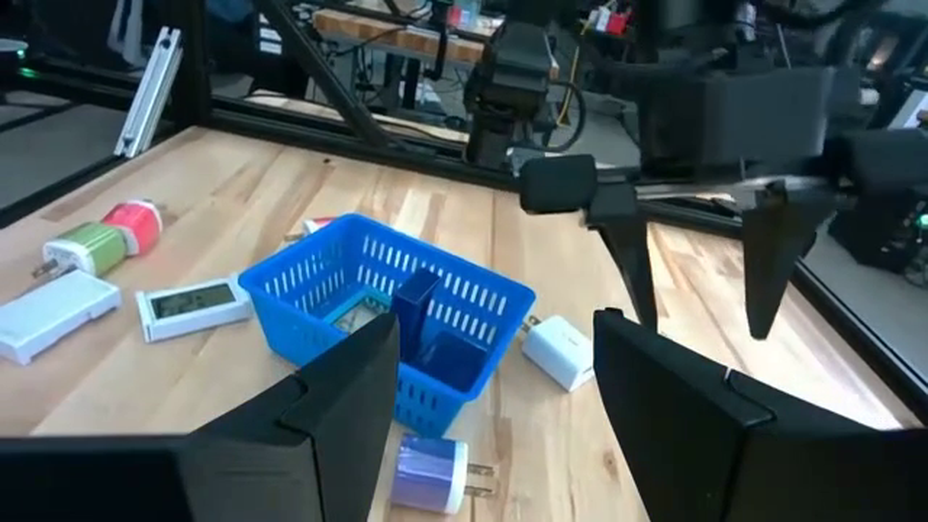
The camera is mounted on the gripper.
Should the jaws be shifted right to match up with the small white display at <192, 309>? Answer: No
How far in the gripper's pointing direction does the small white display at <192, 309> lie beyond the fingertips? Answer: It's 17.4 cm.
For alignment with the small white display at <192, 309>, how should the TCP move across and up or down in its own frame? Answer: It's 18.4 cm left and 8.2 cm down.
